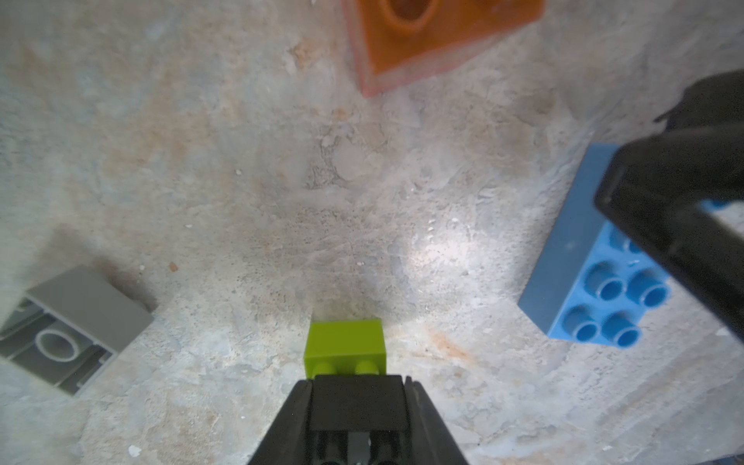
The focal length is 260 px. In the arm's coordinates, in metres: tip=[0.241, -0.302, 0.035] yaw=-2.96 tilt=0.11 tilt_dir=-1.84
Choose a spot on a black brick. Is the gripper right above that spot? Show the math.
Black brick: pixel (356, 403)
Going straight down, the gripper lands at: (359, 348)
Gap right in the picture ≈ -0.002 m
Gap up in the picture ≈ 0.012 m, after correcting for the viewing angle (in raw pixels, the point is below the landing spot)
Picture right, in the arm's axes = (cos(yaw), sin(yaw)) = (cos(-2.96), sin(-2.96)) = (-0.984, -0.181)
Picture up, in the arm's axes = (-sin(yaw), cos(yaw)) = (0.181, -0.984)
Move = gap right × picture right + gap up × picture up = -0.002 × (-0.984, -0.181) + 0.012 × (0.181, -0.984) = (0.004, -0.011) m
Target = tip + move = (0.241, -0.302) + (0.004, -0.011) = (0.245, -0.313) m
Length of the move = √(0.004² + (-0.011)²) = 0.012 m
Lined up (within 0.02 m)? 0.012 < 0.02, so yes
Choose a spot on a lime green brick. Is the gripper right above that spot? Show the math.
Lime green brick: pixel (344, 348)
Going straight down, the gripper lands at: (359, 348)
Gap right in the picture ≈ -0.006 m
Gap up in the picture ≈ 0.013 m
Picture right, in the arm's axes = (cos(yaw), sin(yaw)) = (cos(-2.96), sin(-2.96)) = (-0.984, -0.181)
Picture up, in the arm's axes = (-sin(yaw), cos(yaw)) = (0.181, -0.984)
Move = gap right × picture right + gap up × picture up = -0.006 × (-0.984, -0.181) + 0.013 × (0.181, -0.984) = (0.008, -0.012) m
Target = tip + move = (0.241, -0.302) + (0.008, -0.012) = (0.249, -0.314) m
Length of the move = √(0.008² + (-0.012)²) = 0.014 m
Lined up (within 0.02 m)? 0.014 < 0.02, so yes
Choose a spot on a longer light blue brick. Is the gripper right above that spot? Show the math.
Longer light blue brick: pixel (583, 274)
Going straight down, the gripper lands at: (359, 348)
Gap right in the picture ≈ 0.072 m
Gap up in the picture ≈ 0.043 m
Picture right, in the arm's axes = (cos(yaw), sin(yaw)) = (cos(-2.96), sin(-2.96)) = (-0.984, -0.181)
Picture up, in the arm's axes = (-sin(yaw), cos(yaw)) = (0.181, -0.984)
Move = gap right × picture right + gap up × picture up = 0.072 × (-0.984, -0.181) + 0.043 × (0.181, -0.984) = (-0.063, -0.055) m
Target = tip + move = (0.241, -0.302) + (-0.063, -0.055) = (0.178, -0.357) m
Length of the move = √((-0.063)² + (-0.055)²) = 0.084 m
Lined up (within 0.02 m)? 0.084 ≥ 0.02, so no
